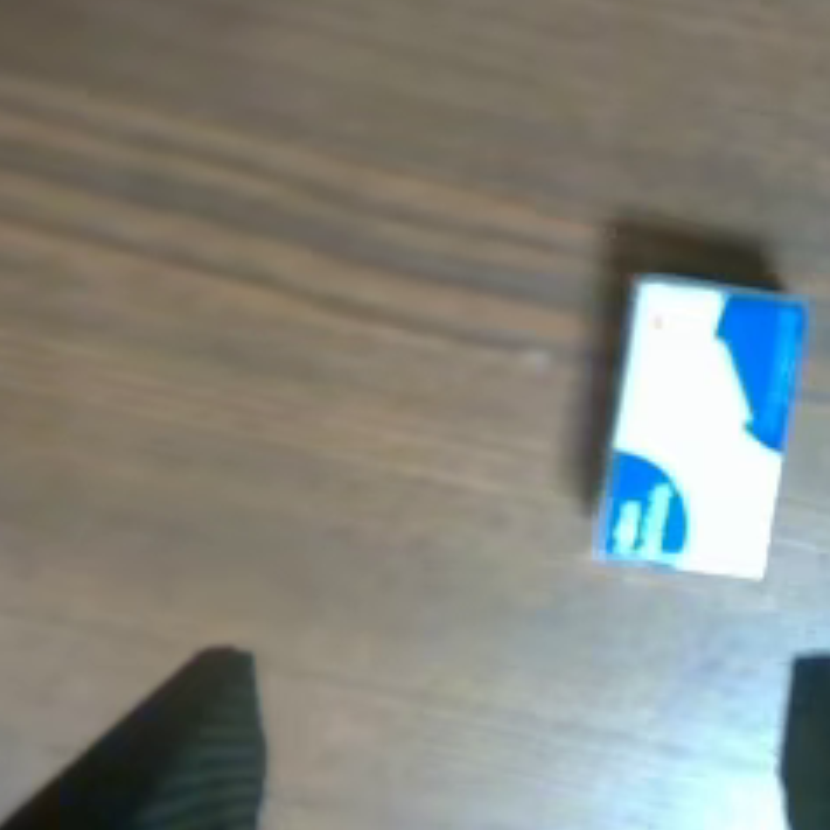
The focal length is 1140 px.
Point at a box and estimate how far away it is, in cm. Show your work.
Pixel: (712, 344)
Opposite edges: (679, 570), (722, 286)
Size in the image = √((722 − 679)² + (570 − 286)²) = 287 px
Real size ≈ 5.2 cm
Distance from the camera = focal length × real size ÷ size in the image = 1140 × 5.2 ÷ 287 = 20.7 cm
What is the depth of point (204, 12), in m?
0.216
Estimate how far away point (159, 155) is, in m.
0.218
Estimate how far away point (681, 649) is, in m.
0.223
